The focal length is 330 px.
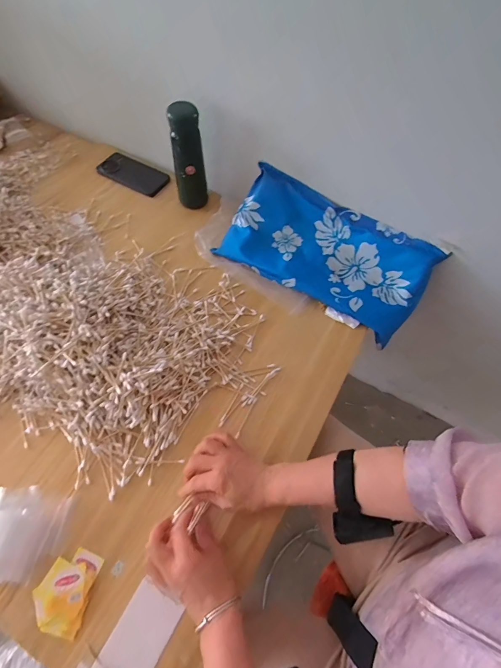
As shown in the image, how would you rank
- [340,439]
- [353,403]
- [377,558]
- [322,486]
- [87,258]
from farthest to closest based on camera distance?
[353,403] → [87,258] → [340,439] → [377,558] → [322,486]

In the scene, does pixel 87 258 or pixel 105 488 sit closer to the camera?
pixel 105 488

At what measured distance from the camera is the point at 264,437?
49.7 cm

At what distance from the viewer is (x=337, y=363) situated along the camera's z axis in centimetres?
55.2

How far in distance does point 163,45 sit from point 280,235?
1.178 ft

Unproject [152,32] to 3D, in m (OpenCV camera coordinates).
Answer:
(-0.159, -0.488, 0.541)

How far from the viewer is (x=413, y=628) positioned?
229 mm

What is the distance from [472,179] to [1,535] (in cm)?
69.9

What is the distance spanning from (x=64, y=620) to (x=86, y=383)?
0.919 feet

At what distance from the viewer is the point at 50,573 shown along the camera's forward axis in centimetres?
41.2

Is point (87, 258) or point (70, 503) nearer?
point (70, 503)

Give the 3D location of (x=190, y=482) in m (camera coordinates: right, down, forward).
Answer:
(-0.077, 0.191, 0.429)

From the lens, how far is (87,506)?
1.473ft

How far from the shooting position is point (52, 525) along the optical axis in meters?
0.43

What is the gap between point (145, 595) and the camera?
0.41m

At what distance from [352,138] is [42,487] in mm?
646

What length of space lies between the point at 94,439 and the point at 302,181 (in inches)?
21.15

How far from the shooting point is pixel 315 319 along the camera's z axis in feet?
1.92

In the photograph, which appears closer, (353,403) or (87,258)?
(87,258)

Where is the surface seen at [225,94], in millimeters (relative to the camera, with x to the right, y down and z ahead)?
(-42, -399, 556)

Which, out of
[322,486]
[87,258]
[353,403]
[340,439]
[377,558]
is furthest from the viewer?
[353,403]

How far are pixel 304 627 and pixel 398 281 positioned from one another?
0.63 m

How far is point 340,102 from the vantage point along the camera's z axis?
1.473 ft
